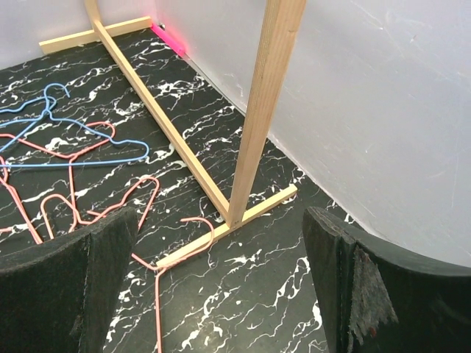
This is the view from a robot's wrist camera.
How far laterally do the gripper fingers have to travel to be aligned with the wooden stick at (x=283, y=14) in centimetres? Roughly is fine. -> right: 4
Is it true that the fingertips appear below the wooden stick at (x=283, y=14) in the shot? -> yes
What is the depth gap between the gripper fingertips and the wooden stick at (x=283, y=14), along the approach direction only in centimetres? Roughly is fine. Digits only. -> 11
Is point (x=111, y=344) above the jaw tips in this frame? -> no
